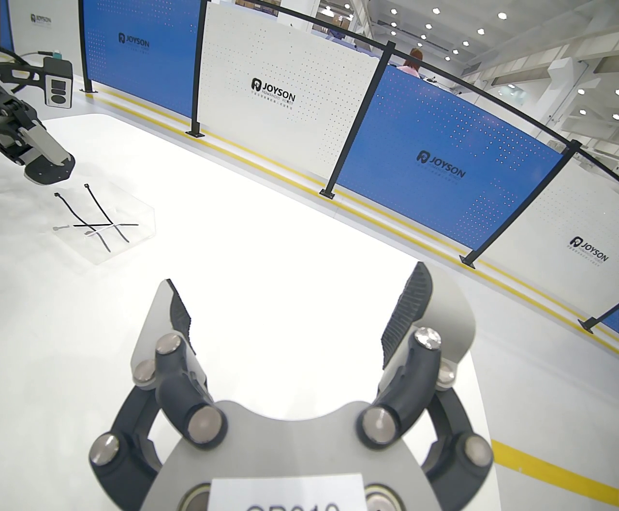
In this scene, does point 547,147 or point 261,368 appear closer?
point 261,368

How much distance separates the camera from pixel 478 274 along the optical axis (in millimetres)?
2096

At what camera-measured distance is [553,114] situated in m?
4.414

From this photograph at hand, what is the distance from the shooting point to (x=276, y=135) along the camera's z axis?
5.792 ft

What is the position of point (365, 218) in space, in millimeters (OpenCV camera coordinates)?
(502, -294, 1961)

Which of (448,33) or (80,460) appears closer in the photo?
(80,460)

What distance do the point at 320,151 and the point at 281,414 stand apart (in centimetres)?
178.0

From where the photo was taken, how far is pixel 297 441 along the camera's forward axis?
0.058m

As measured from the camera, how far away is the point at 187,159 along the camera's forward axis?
1.711ft

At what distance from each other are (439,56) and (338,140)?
7.546 metres

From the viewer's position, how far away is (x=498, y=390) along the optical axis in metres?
1.218

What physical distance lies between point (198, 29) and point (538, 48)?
7000mm

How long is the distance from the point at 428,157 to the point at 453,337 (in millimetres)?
1862

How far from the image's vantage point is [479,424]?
28.6 centimetres

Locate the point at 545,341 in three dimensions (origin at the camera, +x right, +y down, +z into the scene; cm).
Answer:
(189.5, 67.6, 174.8)

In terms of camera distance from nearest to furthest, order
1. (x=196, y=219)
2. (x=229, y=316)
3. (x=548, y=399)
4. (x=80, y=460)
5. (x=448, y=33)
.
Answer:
(x=80, y=460), (x=229, y=316), (x=196, y=219), (x=548, y=399), (x=448, y=33)

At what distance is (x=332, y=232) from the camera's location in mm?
501

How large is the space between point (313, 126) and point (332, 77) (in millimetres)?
323

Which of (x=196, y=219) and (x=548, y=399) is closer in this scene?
(x=196, y=219)

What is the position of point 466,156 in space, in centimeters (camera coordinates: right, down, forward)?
(109.4, -66.7, 154.7)

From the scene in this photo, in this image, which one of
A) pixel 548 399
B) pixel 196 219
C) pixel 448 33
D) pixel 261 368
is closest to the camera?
pixel 261 368

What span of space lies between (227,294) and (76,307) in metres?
0.153

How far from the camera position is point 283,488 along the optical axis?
52mm
